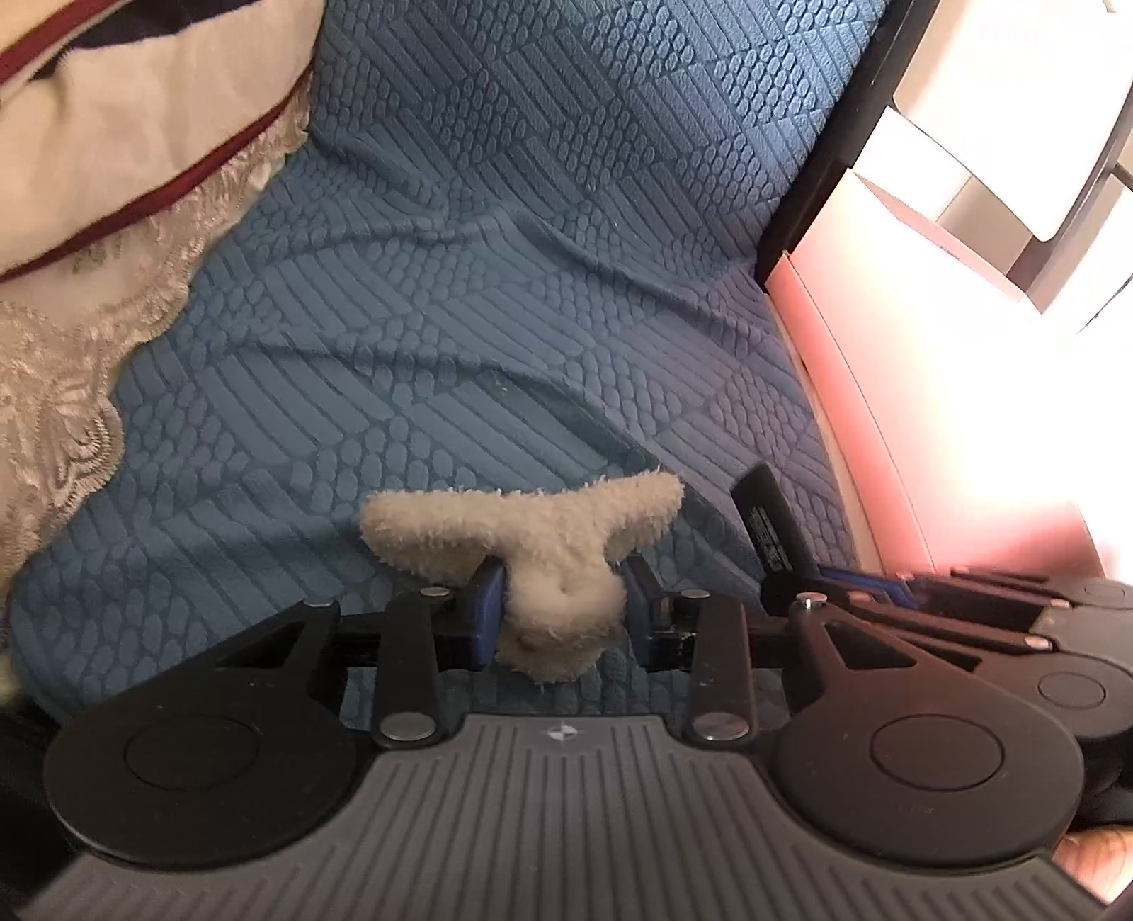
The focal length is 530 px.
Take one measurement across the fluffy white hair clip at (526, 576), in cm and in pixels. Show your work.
Real size ≈ 5.4 cm
Opposite edges: (520, 493), (534, 677)
Size in the image = √((534 - 520)² + (677 - 493)²) = 185 px
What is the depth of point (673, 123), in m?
0.33
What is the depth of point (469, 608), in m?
0.10
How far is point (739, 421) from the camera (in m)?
0.28
